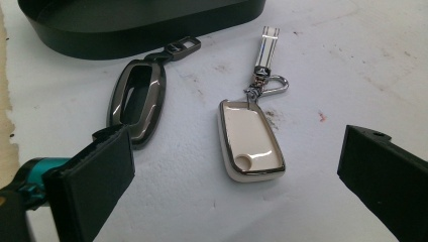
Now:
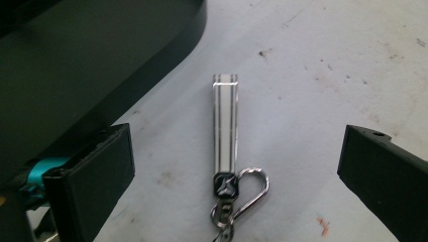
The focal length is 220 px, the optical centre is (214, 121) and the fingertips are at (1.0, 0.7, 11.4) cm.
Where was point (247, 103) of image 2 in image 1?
[281, 50]
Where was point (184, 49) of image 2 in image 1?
[246, 16]
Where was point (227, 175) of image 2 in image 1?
[263, 68]
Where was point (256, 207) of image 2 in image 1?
[277, 96]
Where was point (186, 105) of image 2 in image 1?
[242, 41]
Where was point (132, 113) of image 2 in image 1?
[206, 37]
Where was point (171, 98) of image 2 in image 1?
[232, 36]
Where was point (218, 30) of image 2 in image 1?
[269, 16]
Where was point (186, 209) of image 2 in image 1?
[230, 85]
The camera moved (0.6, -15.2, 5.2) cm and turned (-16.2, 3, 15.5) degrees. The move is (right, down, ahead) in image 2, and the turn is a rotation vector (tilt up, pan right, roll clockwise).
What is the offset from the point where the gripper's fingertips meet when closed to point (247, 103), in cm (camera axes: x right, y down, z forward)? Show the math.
Match in image 1: (281, 50)
Lens distortion: small
Without the rotation = (281, 50) rotated by (16.2, -3, -15.5) degrees = (245, -43)
Parallax in y = -43 − 103 = -146 px
Pixels from centre = -43 − 121 = -164 px
Depth = (focal length × move down − pixels from centre × move ahead) ÷ parallax = (220 × (-15.2) − (-164) × 5.2) ÷ (-146) = (-3344 − (-852.8)) ÷ (-146) = -2491.2 ÷ (-146) = 17.1 cm
Right of the camera = (x − centre x) × depth ÷ focal length = (247 − 214) × 17.1 ÷ 220 = 2.6 cm
Down from the camera = (y − centre y) × depth ÷ focal length = (103 − 121) × 17.1 ÷ 220 = -1.4 cm
Offset = (right, down, depth) − fingertips = (2.6, -1.4, 17.1) − (1.0, 0.7, 11.4) = (1.6, -2.1, 5.7) cm
Would closing now pinch that exact spot? no
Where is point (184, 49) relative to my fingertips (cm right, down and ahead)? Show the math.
Match in image 1: (246, 16)
Lens distortion: small
Without the rotation = (246, 16) rotated by (16.2, -3, -15.5) degrees = (195, -78)
Parallax in y = -78 − 49 = -127 px
Pixels from centre = -78 − 121 = -199 px
Depth = (focal length × move down − pixels from centre × move ahead) ÷ parallax = (220 × (-15.2) − (-199) × 5.2) ÷ (-127) = (-3344 − (-1034.8)) ÷ (-127) = -2309.2 ÷ (-127) = 18.2 cm
Right of the camera = (x − centre x) × depth ÷ focal length = (184 − 214) × 18.2 ÷ 220 = -2.5 cm
Down from the camera = (y − centre y) × depth ÷ focal length = (49 − 121) × 18.2 ÷ 220 = -6.0 cm
Offset = (right, down, depth) − fingertips = (-2.5, -6.0, 18.2) − (1.0, 0.7, 11.4) = (-3.5, -6.7, 6.8) cm
Would closing now pinch that exact spot? no
